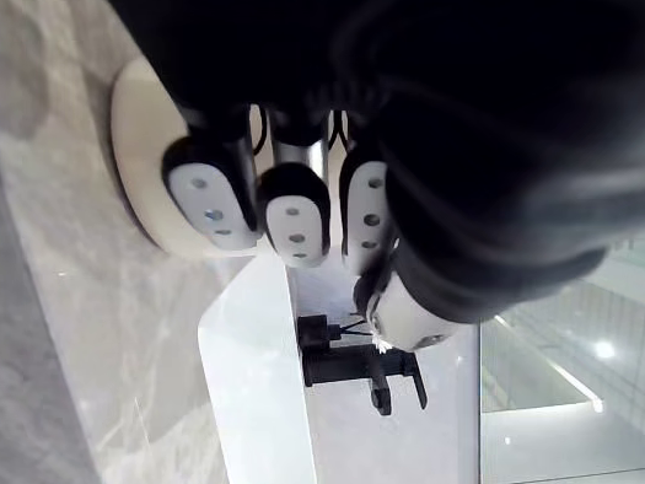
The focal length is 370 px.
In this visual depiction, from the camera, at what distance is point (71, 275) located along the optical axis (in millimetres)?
115

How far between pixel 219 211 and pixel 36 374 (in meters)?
0.065

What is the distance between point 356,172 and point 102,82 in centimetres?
11.0

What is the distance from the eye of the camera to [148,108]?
0.504 ft

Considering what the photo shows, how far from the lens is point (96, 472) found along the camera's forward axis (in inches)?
4.51

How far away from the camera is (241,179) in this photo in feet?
0.330

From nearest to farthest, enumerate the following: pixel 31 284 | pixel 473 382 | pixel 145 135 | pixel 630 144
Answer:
1. pixel 630 144
2. pixel 31 284
3. pixel 145 135
4. pixel 473 382

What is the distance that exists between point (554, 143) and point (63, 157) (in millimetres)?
127

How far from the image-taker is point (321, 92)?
7.3cm

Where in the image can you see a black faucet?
(359, 363)

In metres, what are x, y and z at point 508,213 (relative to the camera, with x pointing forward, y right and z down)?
(0.060, 0.030, -0.005)

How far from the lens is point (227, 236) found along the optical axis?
0.122 meters

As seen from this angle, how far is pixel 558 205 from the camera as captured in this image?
5.9 centimetres

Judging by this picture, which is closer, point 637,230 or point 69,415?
point 637,230

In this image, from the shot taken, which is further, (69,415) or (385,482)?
(385,482)

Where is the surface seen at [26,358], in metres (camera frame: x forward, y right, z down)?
(0.103, -0.078, 0.031)

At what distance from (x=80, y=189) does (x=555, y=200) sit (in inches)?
5.14

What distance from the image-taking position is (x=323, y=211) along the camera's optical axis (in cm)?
11.0
